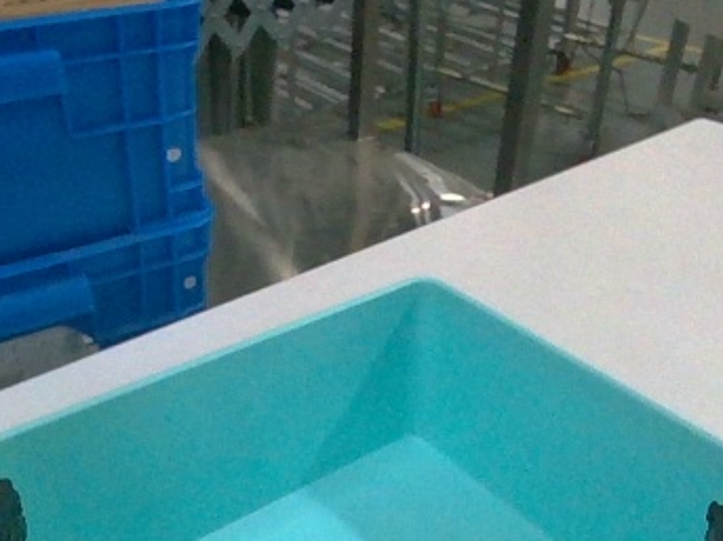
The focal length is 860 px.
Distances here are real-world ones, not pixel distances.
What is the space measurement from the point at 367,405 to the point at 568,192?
0.441m

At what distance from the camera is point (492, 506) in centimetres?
43.9

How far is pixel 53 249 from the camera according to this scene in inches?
22.77

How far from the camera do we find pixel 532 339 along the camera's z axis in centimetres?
40.0

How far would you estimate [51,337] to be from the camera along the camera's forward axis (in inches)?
23.74

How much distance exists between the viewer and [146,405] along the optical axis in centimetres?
35.8

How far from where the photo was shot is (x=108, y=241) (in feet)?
1.969

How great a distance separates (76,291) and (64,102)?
132 millimetres

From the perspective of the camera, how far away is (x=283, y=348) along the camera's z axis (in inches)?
15.63

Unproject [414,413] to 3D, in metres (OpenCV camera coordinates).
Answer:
(0.028, 0.079, 0.472)

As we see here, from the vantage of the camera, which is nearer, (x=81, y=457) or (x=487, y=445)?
(x=81, y=457)

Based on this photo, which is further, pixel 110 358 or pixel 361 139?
pixel 361 139

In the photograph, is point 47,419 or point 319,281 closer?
point 47,419

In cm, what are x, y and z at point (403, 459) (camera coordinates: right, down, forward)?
(2.2, 10.3, 46.2)

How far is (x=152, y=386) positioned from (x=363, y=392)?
0.410 feet

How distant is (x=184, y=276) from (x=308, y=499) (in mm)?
265

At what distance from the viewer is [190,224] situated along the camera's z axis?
63.0 cm

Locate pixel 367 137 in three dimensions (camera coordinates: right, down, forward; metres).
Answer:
(0.010, -0.254, 1.658)

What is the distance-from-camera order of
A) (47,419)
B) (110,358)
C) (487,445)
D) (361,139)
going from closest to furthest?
(47,419)
(487,445)
(110,358)
(361,139)

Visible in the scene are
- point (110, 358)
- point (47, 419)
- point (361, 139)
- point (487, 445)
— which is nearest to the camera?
point (47, 419)

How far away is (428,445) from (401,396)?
0.034m

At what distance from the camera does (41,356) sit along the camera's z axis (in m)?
0.604

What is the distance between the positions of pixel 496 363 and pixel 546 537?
0.090 metres
